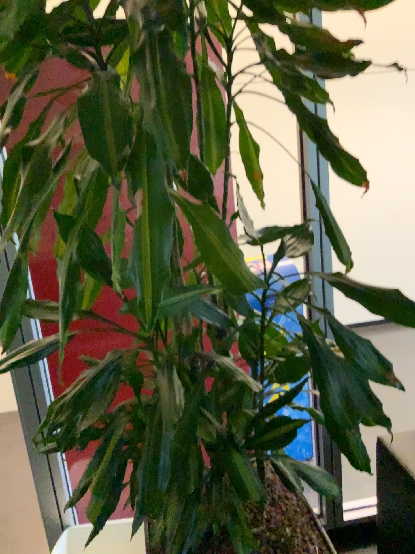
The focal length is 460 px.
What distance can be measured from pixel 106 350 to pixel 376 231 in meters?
3.31

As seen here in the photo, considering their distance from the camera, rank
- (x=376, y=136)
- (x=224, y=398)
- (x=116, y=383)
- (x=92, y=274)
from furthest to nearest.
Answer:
(x=376, y=136)
(x=92, y=274)
(x=224, y=398)
(x=116, y=383)

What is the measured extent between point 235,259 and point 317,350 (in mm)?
225

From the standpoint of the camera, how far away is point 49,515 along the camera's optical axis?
187 centimetres

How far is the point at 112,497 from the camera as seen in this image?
81 cm

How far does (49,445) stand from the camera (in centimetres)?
77

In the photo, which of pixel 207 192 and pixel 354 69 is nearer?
pixel 354 69

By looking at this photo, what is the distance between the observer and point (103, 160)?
0.57m

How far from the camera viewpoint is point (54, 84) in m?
1.47

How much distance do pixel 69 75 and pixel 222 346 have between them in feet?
3.47

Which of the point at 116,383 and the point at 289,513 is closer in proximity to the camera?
the point at 116,383

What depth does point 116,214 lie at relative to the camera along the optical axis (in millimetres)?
763

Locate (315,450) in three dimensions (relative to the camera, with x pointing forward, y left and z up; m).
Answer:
(1.72, -0.41, -0.67)

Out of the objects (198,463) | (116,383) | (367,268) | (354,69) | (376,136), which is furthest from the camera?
(367,268)

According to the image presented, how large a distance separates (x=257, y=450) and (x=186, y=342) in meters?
0.29

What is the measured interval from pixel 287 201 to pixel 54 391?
287cm

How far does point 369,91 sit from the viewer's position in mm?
3777

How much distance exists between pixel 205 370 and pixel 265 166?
3.13 meters

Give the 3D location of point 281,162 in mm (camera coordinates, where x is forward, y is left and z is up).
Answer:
(3842, -618, 901)

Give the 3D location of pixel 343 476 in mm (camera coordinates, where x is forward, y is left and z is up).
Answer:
(1991, -590, -882)

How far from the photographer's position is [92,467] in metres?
0.82

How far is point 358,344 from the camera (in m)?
0.82

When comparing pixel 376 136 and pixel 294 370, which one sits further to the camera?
pixel 376 136
